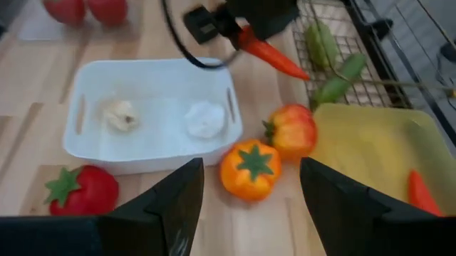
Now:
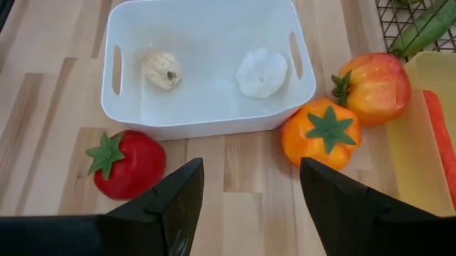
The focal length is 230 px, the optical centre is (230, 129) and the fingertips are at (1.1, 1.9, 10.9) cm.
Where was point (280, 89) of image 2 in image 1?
[221, 131]
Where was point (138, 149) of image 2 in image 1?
[94, 181]
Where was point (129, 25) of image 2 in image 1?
[95, 79]
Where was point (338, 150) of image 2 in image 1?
[261, 179]
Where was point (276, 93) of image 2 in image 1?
[218, 134]
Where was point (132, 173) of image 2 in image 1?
[87, 201]
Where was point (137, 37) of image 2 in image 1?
[101, 88]
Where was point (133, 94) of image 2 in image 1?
[95, 134]
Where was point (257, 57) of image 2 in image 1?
[201, 107]
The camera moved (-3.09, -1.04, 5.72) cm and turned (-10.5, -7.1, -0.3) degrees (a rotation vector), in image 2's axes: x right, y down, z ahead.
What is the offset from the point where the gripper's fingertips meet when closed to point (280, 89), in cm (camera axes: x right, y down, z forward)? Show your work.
Same point in image 1: (221, 131)
Lens distortion: small
With the camera's turn undone = (221, 131) rotated by (10.5, 7.1, 0.3) degrees = (250, 88)
Parallax in x = 250 - 280 = -30 px
Pixels from centre = 250 - 230 = 20 px
Depth = (focal length × move right - pixels from centre × move ahead) / parallax = (230 × (-3.09) - 20 × 5.72) / (-30) = (-710.7 - 114.4) / (-30) = -825.1 / (-30) = 27.5 cm
Right of the camera = (x - centre x) × depth / focal length = (280 - 230) × 27.5 / 230 = 6.0 cm
Down from the camera = (y - centre y) × depth / focal length = (89 - 129) × 27.5 / 230 = -4.8 cm
From the fingertips = (right, down, depth) - fingertips = (6.0, -4.8, 27.5) - (1.1, 1.9, 10.9) = (4.9, -6.7, 16.6) cm
Between the fingers? no
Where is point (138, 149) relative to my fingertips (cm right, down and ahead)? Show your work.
Same point in image 1: (94, 181)
Lens distortion: small
With the camera's turn undone = (94, 181) rotated by (10.5, 7.1, 0.3) degrees = (132, 136)
Parallax in y = 136 - 149 = -13 px
Pixels from centre = 136 - 129 = 7 px
Depth = (focal length × move down - pixels from centre × move ahead) / parallax = (230 × (-1.04) - 7 × 5.72) / (-13) = (-239.2 - 40.04) / (-13) = -279.24 / (-13) = 21.5 cm
Right of the camera = (x - centre x) × depth / focal length = (138 - 230) × 21.5 / 230 = -8.6 cm
Down from the camera = (y - centre y) × depth / focal length = (149 - 129) × 21.5 / 230 = 1.9 cm
From the fingertips = (right, down, depth) - fingertips = (-8.6, 1.9, 21.5) - (1.1, 1.9, 10.9) = (-9.7, 0.0, 10.6) cm
Between the fingers? no
